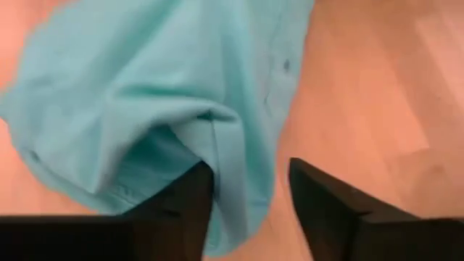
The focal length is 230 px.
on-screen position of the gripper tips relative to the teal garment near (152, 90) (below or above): below
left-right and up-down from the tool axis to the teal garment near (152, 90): 4.7 cm left / 3.5 cm up
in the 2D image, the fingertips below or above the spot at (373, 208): above
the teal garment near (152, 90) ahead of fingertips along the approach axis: 1.4 cm
